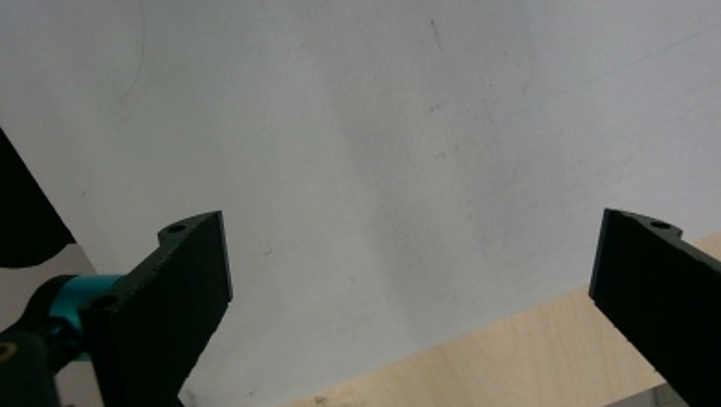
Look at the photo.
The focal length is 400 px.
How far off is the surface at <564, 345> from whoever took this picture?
278 millimeters or so.
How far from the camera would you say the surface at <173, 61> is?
That's 211 millimeters.
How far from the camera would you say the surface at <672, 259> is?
Depth: 76 millimeters.
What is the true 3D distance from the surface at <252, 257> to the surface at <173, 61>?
Best guess: 116 millimeters.
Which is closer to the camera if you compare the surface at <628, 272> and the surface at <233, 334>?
The surface at <628, 272> is nearer.
